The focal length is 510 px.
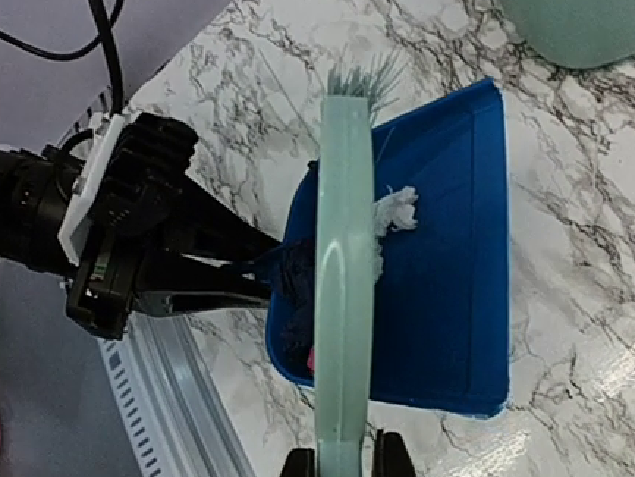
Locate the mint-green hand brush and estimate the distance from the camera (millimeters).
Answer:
(343, 306), 81 millimeters

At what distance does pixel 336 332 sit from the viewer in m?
0.08

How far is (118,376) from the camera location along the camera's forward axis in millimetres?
481

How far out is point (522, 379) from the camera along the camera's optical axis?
0.991 feet

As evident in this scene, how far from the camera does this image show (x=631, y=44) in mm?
293

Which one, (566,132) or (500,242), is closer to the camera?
(500,242)

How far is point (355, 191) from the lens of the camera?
3.47 inches

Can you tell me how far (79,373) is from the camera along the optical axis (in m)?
0.51

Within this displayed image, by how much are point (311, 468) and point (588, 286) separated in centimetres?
27.6

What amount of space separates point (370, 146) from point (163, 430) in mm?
419

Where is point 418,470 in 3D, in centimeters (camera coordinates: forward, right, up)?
(31.7, 6.9, -15.9)

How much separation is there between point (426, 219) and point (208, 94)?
1.301 ft

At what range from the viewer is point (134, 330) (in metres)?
0.48

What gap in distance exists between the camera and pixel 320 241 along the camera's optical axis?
85mm

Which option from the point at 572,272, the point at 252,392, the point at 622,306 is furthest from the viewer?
the point at 252,392

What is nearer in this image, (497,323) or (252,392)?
(497,323)

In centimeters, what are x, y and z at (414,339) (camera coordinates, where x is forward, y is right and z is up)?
(17.6, 3.4, -3.6)

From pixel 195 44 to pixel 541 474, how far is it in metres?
0.56
